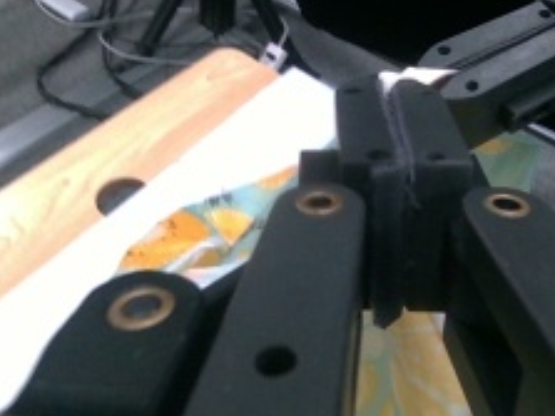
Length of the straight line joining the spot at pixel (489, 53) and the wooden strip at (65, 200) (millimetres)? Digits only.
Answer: 443
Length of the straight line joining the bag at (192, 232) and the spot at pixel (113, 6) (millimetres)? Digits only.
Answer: 1363
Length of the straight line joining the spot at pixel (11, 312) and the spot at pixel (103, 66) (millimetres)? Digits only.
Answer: 1204
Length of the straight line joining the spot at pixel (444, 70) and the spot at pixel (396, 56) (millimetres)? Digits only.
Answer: 1359
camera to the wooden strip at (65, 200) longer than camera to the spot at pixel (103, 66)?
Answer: No.
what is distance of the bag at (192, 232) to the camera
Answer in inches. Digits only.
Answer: 19
